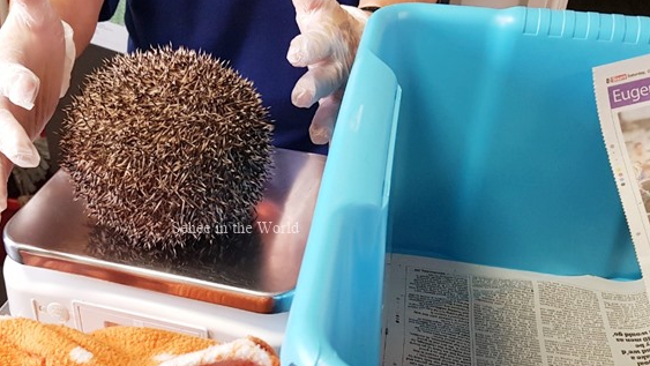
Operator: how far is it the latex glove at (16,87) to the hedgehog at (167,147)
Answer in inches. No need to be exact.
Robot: 5 inches
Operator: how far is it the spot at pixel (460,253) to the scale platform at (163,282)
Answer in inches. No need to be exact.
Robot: 12 inches
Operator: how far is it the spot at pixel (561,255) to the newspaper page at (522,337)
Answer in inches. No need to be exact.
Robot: 4 inches
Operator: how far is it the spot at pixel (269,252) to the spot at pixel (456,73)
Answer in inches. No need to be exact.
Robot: 9 inches
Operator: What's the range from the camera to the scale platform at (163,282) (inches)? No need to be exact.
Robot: 33 inches
